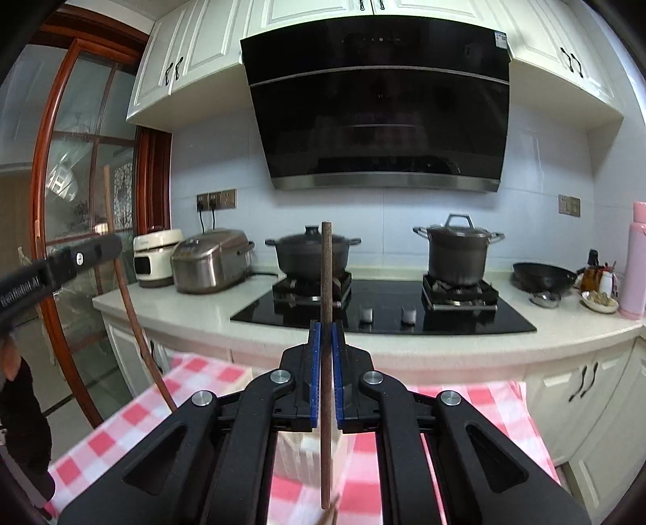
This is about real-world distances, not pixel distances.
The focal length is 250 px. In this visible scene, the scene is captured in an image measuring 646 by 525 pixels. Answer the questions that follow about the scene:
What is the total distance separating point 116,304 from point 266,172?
856mm

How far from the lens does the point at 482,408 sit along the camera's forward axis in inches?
14.06

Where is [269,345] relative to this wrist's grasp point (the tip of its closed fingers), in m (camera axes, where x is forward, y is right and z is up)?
(0.379, -0.118, -0.131)

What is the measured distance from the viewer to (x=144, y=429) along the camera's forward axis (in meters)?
0.300

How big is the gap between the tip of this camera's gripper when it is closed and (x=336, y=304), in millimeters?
570

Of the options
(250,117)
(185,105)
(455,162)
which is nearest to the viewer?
(455,162)

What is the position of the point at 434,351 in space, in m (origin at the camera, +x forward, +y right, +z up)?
(0.439, 0.216, -0.166)

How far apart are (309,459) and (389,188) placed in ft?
3.094

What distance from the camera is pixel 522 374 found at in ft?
1.334

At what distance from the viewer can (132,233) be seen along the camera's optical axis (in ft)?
3.785

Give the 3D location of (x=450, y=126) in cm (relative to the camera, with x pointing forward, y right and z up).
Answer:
(66.0, 42.1, 47.2)

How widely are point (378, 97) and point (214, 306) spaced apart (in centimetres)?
83.9

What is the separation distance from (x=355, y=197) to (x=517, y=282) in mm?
784

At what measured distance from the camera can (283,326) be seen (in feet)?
1.903

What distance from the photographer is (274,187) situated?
1.059 metres

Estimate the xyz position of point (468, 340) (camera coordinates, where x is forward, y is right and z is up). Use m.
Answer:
(0.457, 0.311, -0.158)

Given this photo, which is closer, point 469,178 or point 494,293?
point 494,293

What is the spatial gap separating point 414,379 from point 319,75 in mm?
892

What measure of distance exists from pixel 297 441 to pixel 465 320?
0.494m

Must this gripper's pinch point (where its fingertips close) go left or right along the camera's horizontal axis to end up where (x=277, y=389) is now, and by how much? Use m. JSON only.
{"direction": "left", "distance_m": 0.017}

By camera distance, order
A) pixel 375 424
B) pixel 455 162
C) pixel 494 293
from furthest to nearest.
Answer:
pixel 455 162 > pixel 494 293 > pixel 375 424

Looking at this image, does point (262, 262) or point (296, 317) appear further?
point (262, 262)

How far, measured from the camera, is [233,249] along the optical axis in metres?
0.890

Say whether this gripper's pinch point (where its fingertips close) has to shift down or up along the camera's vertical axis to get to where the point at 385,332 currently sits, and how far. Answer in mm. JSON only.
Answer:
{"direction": "down", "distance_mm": 107}

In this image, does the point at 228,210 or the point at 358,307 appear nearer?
the point at 358,307

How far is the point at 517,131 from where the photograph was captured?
74.0 cm

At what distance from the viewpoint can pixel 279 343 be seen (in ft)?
1.657
